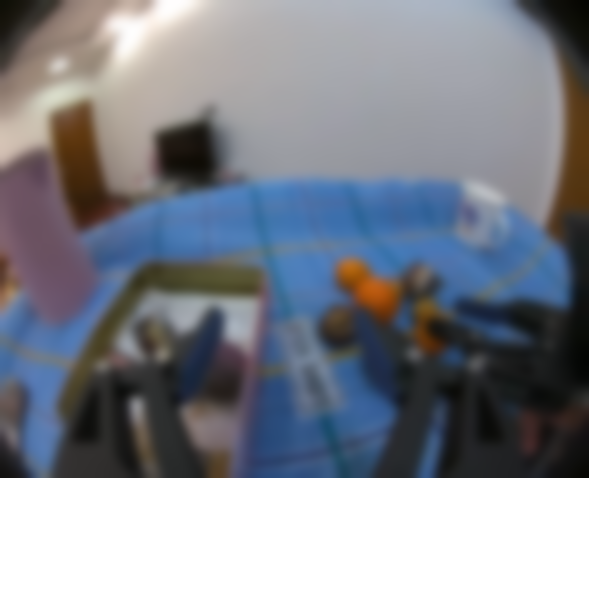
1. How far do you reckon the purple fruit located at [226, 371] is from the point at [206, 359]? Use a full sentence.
The purple fruit located at [226, 371] and the point at [206, 359] are 5.2 centimeters apart.
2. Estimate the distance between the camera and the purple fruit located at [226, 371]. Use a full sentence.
The camera sees the purple fruit located at [226, 371] at a depth of 12.7 centimeters.
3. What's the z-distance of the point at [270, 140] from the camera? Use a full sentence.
The camera sees the point at [270, 140] at a depth of 137.9 centimeters.
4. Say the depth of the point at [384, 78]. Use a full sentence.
The range from the camera to the point at [384, 78] is 85.7 centimeters.
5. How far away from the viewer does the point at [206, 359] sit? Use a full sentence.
From the viewpoint of this photo, the point at [206, 359] is 8.5 centimeters away.
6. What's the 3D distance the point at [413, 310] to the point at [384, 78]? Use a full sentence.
The point at [413, 310] and the point at [384, 78] sit about 125.2 centimeters from each other.
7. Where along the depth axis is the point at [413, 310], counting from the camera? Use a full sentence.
The estimated depth of the point at [413, 310] from the camera is 19.3 centimeters.
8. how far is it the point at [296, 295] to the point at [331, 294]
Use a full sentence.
Between the point at [296, 295] and the point at [331, 294], the distance is 3.7 centimeters.
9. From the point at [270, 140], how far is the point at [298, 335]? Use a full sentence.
In the real scene, the point at [270, 140] and the point at [298, 335] are separated by 145.1 centimeters, point to point.
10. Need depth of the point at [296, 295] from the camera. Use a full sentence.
The distance from the camera to the point at [296, 295] comes out to 23.7 centimeters.
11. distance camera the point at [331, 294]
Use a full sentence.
Seen from the camera, the point at [331, 294] lies at a depth of 23.6 centimeters.
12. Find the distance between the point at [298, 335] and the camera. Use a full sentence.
Looking through the camera, the point at [298, 335] is about 19.3 centimeters away.
